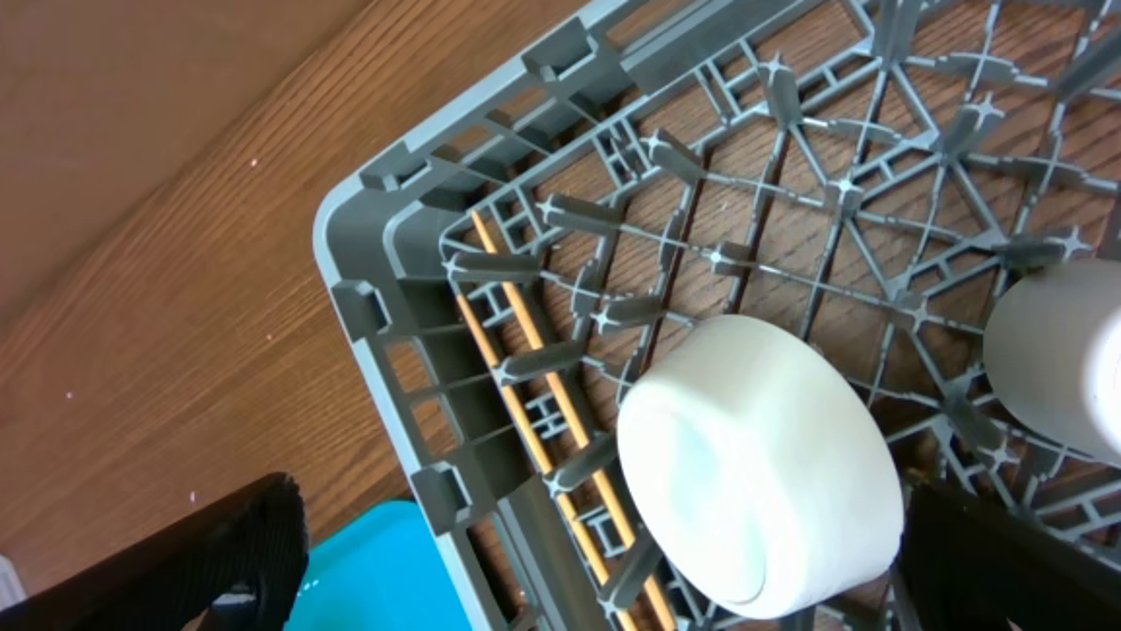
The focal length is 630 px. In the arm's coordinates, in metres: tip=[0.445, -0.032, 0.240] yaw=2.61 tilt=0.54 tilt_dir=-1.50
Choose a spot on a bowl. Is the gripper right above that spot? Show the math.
Bowl: at (752, 466)
Where the gripper would land: (726, 382)
Gap right in the picture ≈ 0.010 m
Gap up in the picture ≈ -0.025 m
Picture right, in the arm's axes = (cos(yaw), sin(yaw)) = (cos(2.61), sin(2.61)) = (-0.862, 0.507)
Picture up, in the arm's axes = (-sin(yaw), cos(yaw)) = (-0.507, -0.862)
Move = gap right · picture right + gap up · picture up = 0.010 · (-0.862, 0.507) + (-0.025) · (-0.507, -0.862) = (0.004, 0.027) m
Target = tip + move = (0.445, -0.032) + (0.004, 0.027) = (0.449, -0.005) m
Length of the move = √(0.004² + 0.027²) = 0.027 m
Lined up (within 0.02 m)? 0.027 ≥ 0.02, so no
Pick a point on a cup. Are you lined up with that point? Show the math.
Cup: at (1112, 369)
Where the gripper would land: (726, 382)
Gap right in the picture ≈ 0.110 m
Gap up in the picture ≈ 0.009 m
Picture right, in the arm's axes = (cos(yaw), sin(yaw)) = (cos(2.61), sin(2.61)) = (-0.862, 0.507)
Picture up, in the arm's axes = (-sin(yaw), cos(yaw)) = (-0.507, -0.862)
Move = gap right · picture right + gap up · picture up = 0.110 · (-0.862, 0.507) + 0.009 · (-0.507, -0.862) = (-0.099, 0.048) m
Target = tip + move = (0.445, -0.032) + (-0.099, 0.048) = (0.346, 0.016) m
Length of the move = √((-0.099)² + 0.048²) = 0.110 m
Lined up (within 0.02 m)? 0.110 ≥ 0.02, so no
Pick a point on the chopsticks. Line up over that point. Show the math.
Chopsticks: at (577, 430)
Where the gripper would land: (726, 382)
Gap right in the picture ≈ -0.091 m
Gap up in the picture ≈ -0.043 m
Picture right, in the arm's axes = (cos(yaw), sin(yaw)) = (cos(2.61), sin(2.61)) = (-0.862, 0.507)
Picture up, in the arm's axes = (-sin(yaw), cos(yaw)) = (-0.507, -0.862)
Move = gap right · picture right + gap up · picture up = -0.091 · (-0.862, 0.507) + (-0.043) · (-0.507, -0.862) = (0.100, -0.009) m
Target = tip + move = (0.445, -0.032) + (0.100, -0.009) = (0.545, -0.041) m
Length of the move = √(0.100² + (-0.009)²) = 0.100 m
Lined up to begin with (within 0.02 m)? 0.100 ≥ 0.02, so no
